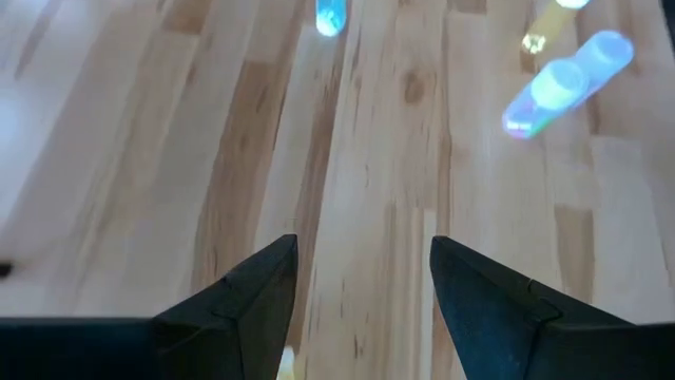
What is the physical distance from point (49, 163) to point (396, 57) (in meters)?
0.292

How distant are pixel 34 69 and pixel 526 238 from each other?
0.419 meters

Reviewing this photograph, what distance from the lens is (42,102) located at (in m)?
0.272

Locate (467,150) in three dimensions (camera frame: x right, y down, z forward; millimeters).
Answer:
(104, -35, 278)

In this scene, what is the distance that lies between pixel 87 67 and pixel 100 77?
1.7 cm

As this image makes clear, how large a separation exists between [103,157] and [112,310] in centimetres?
11.4

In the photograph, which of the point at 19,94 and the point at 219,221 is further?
the point at 19,94

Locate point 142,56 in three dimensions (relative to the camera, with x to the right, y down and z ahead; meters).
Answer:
(-0.170, -0.118, 0.292)

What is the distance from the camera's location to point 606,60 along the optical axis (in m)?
0.243

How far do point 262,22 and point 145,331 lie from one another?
0.331 meters

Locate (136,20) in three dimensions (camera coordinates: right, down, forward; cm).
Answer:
(-18.4, -15.6, 30.6)

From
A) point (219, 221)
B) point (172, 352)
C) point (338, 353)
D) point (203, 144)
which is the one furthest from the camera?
point (203, 144)

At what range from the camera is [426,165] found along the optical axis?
27.1 cm

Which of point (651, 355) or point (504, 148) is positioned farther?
point (504, 148)

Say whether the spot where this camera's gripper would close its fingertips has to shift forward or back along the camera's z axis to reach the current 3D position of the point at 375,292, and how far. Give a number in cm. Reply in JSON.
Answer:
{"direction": "forward", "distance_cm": 12.6}

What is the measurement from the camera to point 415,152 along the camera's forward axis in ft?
0.901

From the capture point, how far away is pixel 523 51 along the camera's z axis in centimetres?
31.8

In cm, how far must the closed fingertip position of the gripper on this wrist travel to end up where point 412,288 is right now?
14.3

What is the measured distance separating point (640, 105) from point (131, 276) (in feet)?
1.440

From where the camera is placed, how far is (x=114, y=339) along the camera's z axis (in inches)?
1.33

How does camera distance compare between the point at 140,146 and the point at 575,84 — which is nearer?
the point at 575,84

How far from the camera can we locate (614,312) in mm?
239

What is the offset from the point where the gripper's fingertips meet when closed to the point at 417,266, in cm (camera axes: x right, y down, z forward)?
(4.5, 3.3, 13.4)

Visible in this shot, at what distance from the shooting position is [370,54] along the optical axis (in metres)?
0.307

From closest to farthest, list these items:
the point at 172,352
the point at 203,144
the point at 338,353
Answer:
the point at 172,352 < the point at 338,353 < the point at 203,144

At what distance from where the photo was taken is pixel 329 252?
24.3cm

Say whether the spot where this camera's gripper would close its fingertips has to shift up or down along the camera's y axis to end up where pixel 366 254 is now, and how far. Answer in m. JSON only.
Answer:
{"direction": "down", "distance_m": 0.025}
